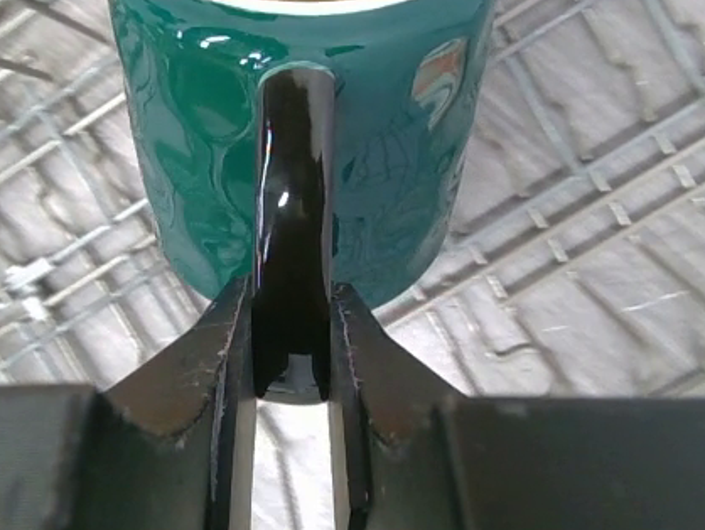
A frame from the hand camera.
**Question:** For the spot at pixel <326, 500> and the spot at pixel <348, 206>, whose distance to the camera is larger?
**Answer:** The spot at pixel <326, 500>.

**Question:** Quick check: how far is the spot at pixel <213, 377> from the spot at pixel <326, 500>?
**Answer:** Approx. 227 mm.

**Question:** How far does the spot at pixel <81, 147> lie from the point of view of this shot?
**Answer:** Approx. 277 mm.

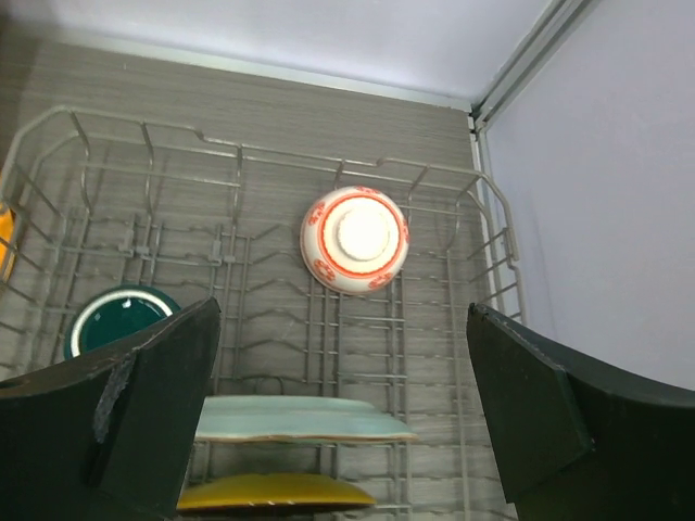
**Question:** For the spot at pixel <575, 48> and the spot at pixel <553, 436>, whose distance to the camera is larger?
**Answer:** The spot at pixel <575, 48>.

**Question:** Quick check: how far is the spot at pixel <575, 48> from the spot at pixel <401, 276>?
**Answer:** Approx. 316 mm.

**Question:** How far does the spot at pixel <617, 195> lie from the point of view of this shot?
**Answer:** Approx. 399 mm.

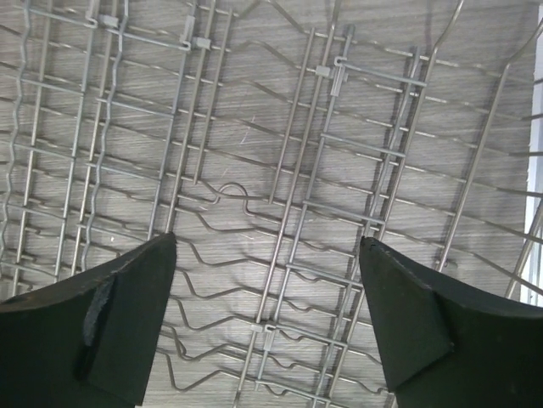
**Question:** For the spot at pixel <430, 294> and the spot at pixel <200, 20>, whose distance to the camera is larger?
**Answer:** The spot at pixel <200, 20>.

**Question:** Quick check: how far is the spot at pixel <451, 163> from the spot at pixel <430, 294>?
**Answer:** Approx. 234 mm.

**Question:** How far does the spot at pixel <188, 259> lie from the point of view of this shot?
**Answer:** Approx. 311 mm.

